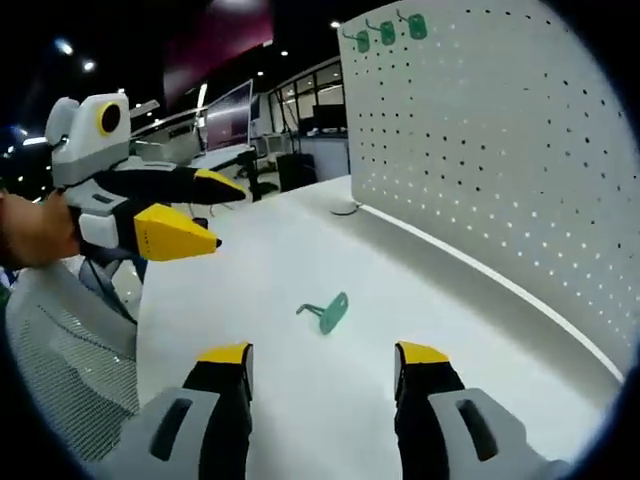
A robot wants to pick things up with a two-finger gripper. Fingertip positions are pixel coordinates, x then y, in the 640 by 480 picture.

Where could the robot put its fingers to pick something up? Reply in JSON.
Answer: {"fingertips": [[320, 306], [352, 325]]}

